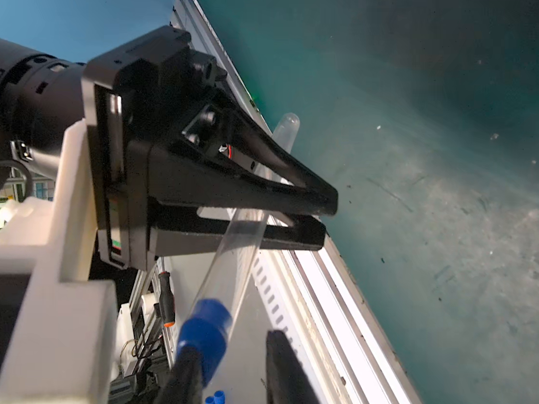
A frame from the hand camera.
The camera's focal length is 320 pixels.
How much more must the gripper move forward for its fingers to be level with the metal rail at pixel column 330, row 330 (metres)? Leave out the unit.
0.14
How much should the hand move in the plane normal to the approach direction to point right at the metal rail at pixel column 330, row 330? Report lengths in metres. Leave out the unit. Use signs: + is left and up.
[-0.09, -0.16]
